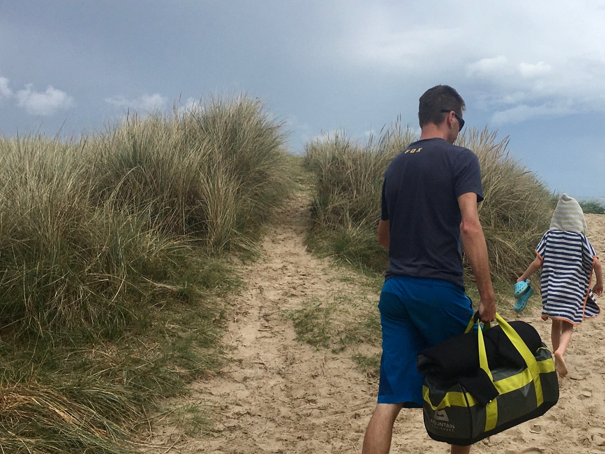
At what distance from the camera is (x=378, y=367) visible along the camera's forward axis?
6.47 meters

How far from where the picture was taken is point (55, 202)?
6523 millimetres

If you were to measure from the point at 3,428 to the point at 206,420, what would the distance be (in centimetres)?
138

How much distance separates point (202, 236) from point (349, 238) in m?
1.87

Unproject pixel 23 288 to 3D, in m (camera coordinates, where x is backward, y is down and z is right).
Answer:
(-5.88, 0.50, -2.26)

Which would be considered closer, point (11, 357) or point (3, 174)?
point (11, 357)

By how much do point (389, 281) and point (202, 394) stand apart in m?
2.72

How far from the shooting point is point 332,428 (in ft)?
17.7

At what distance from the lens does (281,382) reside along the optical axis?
6.10 meters

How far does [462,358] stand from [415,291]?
1.46 ft

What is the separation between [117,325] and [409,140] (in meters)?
6.00

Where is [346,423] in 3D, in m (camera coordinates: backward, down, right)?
(-5.47, 1.63, 0.38)

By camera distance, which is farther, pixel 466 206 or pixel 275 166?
pixel 275 166

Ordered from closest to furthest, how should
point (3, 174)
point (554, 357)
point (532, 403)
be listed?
point (532, 403) < point (554, 357) < point (3, 174)

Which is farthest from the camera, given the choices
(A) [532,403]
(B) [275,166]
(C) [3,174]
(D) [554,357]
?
(B) [275,166]

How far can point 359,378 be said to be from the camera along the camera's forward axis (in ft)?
20.5

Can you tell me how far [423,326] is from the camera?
351cm

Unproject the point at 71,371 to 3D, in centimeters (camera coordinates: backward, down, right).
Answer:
(-535, 109, -171)

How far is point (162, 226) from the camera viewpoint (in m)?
7.94

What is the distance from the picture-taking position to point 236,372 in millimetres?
6127

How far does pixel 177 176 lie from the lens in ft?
27.0

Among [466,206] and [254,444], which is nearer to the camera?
[466,206]

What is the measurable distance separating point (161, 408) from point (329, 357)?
69.7 inches
